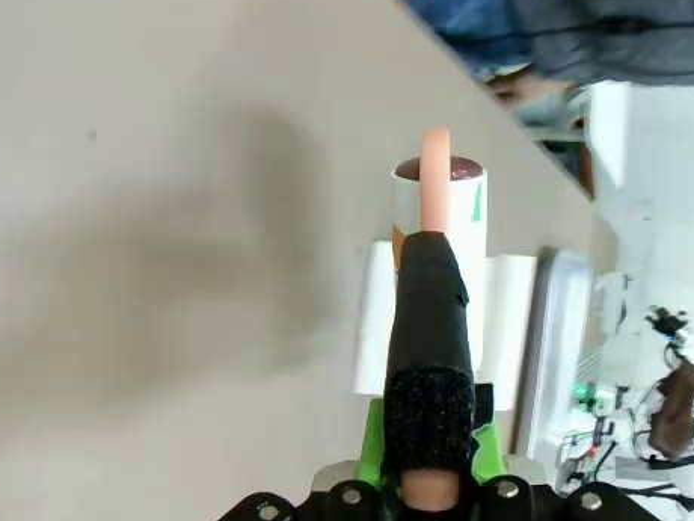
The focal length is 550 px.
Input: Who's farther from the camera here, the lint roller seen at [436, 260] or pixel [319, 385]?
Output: pixel [319, 385]
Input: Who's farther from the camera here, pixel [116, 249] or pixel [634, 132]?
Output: pixel [634, 132]
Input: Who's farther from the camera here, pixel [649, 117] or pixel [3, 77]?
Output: pixel [649, 117]
